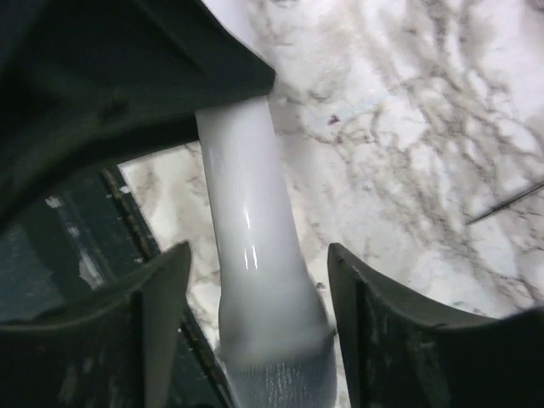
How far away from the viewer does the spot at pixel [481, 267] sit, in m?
0.279 meters
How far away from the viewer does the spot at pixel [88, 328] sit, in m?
0.066 meters
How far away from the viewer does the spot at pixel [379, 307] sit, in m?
0.078 meters
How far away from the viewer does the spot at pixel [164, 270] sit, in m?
0.110 meters
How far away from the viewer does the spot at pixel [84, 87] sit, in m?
0.093 meters
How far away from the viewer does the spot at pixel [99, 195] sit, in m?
0.347 meters
